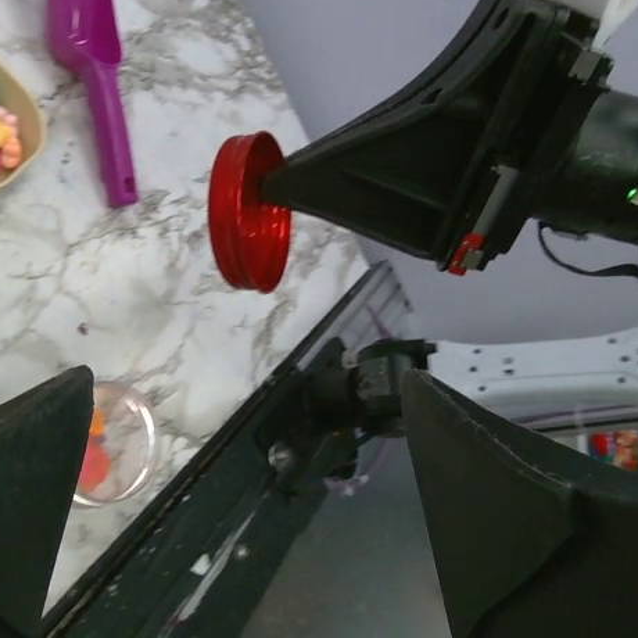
Compared with the jaws, the purple scoop seen at x=82, y=31 is off to the left.
The shiny red round lid seen at x=248, y=228 is located 8 centimeters from the end effector's fingertips.
